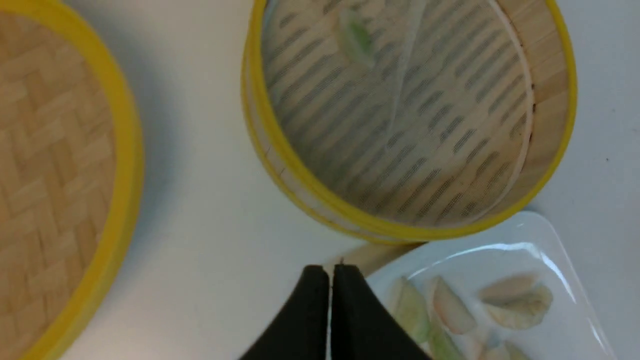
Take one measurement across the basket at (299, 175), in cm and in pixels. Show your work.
Physical span ~ 25.8 cm
Opposite edges: (247, 122), (574, 122)
Span in pixels = 574 - 247 = 327 px
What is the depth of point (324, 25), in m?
0.361
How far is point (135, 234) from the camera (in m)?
0.328
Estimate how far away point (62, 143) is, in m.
0.282
